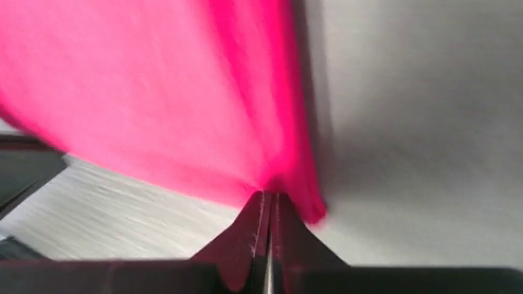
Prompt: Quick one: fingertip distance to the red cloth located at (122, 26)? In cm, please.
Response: 8.5 centimeters.

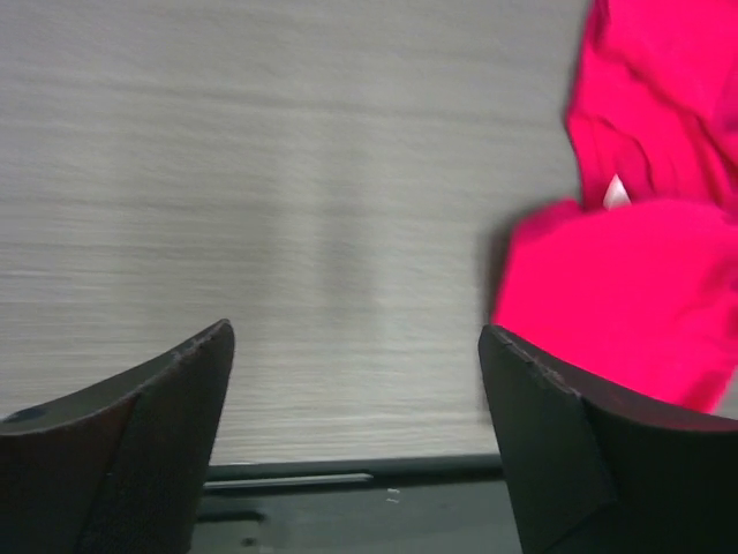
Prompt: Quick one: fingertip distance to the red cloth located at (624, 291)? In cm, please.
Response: 26.1 centimeters.

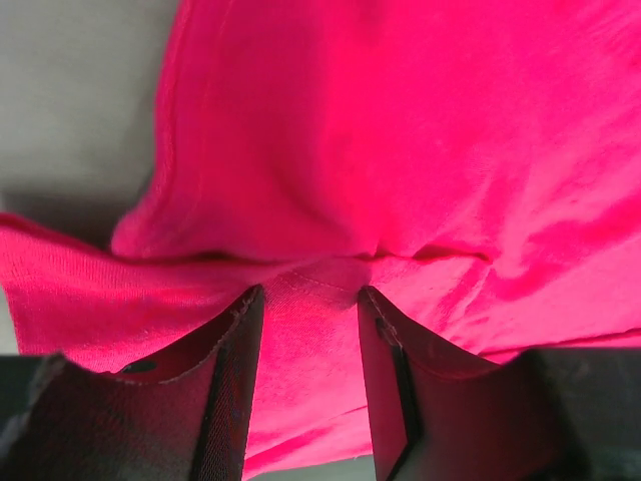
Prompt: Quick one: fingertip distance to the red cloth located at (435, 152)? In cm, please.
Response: 6.6 centimeters.

